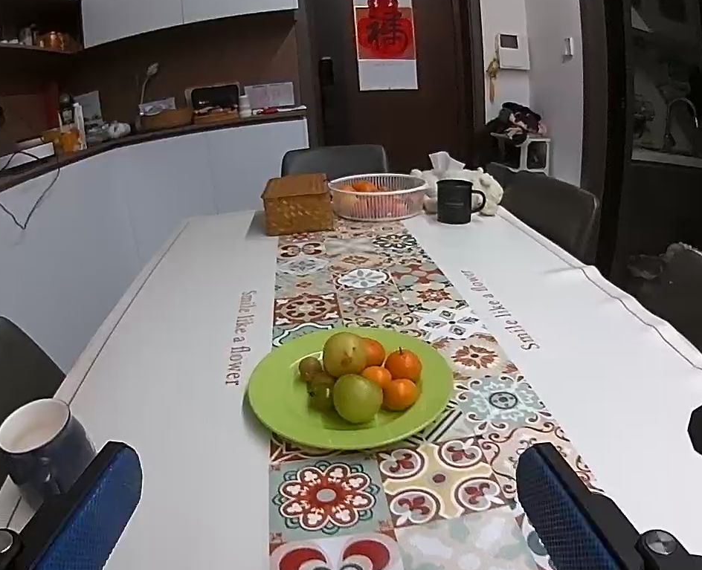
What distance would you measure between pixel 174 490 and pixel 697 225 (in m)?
2.78

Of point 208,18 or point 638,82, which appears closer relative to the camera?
point 208,18

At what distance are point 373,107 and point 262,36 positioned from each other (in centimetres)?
73.7

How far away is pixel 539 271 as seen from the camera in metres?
0.79

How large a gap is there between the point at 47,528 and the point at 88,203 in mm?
1778

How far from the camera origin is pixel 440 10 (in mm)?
2255

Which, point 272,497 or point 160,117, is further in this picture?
point 160,117

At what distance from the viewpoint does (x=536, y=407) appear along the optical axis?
0.45 metres

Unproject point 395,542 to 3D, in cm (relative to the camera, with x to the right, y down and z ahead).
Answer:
(3.7, 19.7, 31.3)

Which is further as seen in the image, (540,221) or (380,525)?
(540,221)

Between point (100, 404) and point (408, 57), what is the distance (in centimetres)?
243.5

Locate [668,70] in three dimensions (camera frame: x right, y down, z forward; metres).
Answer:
(2.054, -1.422, 2.193)

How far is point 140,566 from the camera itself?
285 millimetres

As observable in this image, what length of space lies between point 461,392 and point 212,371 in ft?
0.99

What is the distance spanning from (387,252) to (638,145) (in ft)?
7.43

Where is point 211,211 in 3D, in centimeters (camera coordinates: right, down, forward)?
(-64.8, -35.0, 205.7)

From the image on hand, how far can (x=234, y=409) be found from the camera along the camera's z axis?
47.8 cm

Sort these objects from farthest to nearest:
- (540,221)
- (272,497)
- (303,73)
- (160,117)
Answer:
1. (303,73)
2. (160,117)
3. (540,221)
4. (272,497)

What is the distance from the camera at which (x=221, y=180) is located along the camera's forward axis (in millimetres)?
2018

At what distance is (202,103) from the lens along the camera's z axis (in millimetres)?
2069

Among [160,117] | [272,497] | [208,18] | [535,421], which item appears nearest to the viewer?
[272,497]

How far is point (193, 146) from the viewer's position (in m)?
1.94

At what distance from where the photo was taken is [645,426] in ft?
1.31
